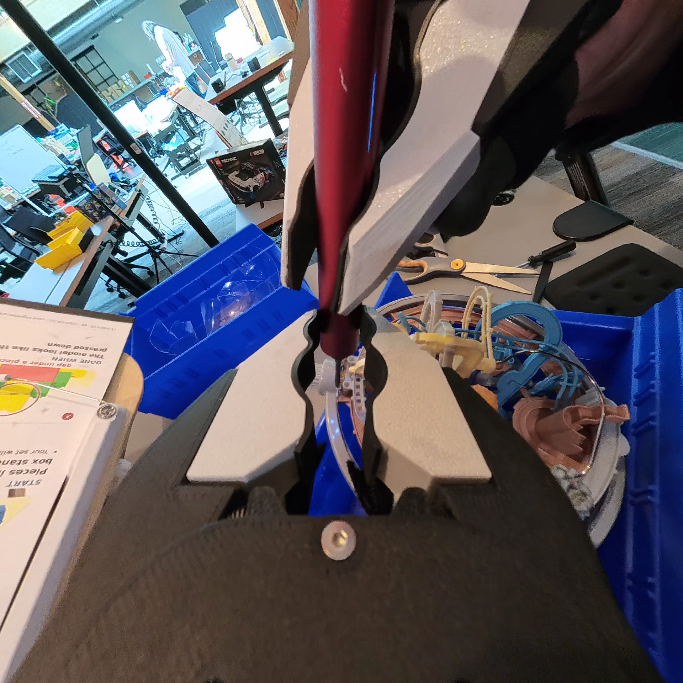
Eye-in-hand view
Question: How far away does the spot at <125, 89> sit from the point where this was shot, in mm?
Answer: approx. 4688 mm

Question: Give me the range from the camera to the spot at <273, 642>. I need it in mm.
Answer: approx. 39 mm

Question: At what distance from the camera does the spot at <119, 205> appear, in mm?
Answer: approx. 2481 mm

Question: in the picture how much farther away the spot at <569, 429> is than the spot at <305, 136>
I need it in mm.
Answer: approx. 81 mm

